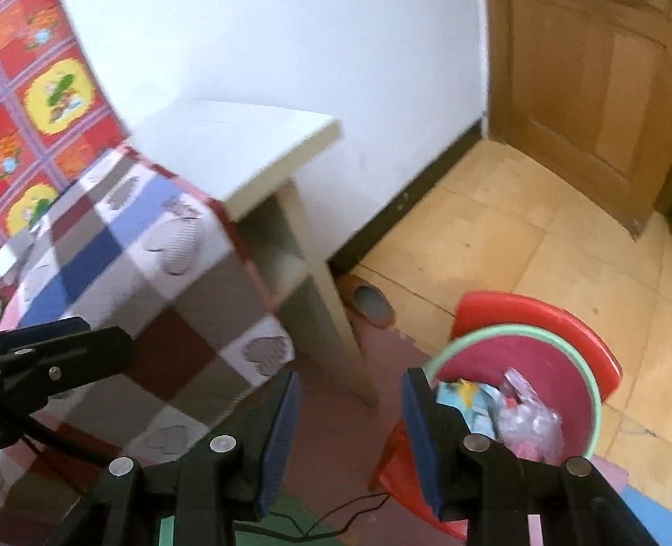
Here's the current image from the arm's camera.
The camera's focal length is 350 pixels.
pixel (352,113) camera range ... 876 mm.
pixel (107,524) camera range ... 43 mm.
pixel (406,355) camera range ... 946 mm.
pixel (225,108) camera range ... 411 mm.
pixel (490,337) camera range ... 433 mm.
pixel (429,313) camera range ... 1011 mm.
